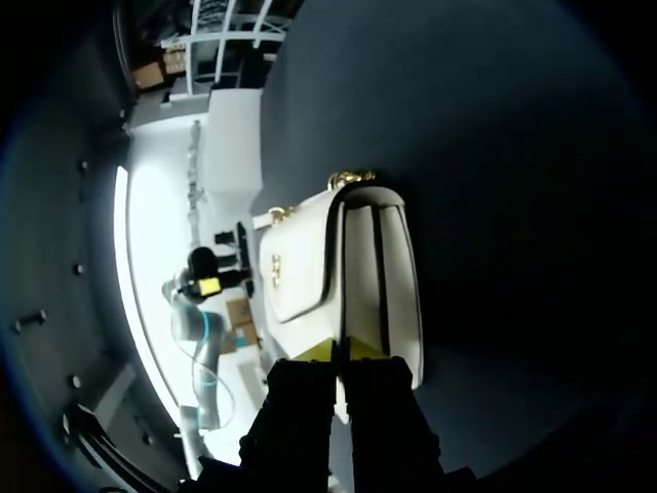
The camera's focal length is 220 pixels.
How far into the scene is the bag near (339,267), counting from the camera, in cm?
11.3cm
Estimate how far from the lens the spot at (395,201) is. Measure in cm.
12.5cm
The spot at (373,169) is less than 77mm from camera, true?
no
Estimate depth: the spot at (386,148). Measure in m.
0.127m
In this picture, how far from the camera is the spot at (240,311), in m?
2.473m
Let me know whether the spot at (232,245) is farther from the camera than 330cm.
no
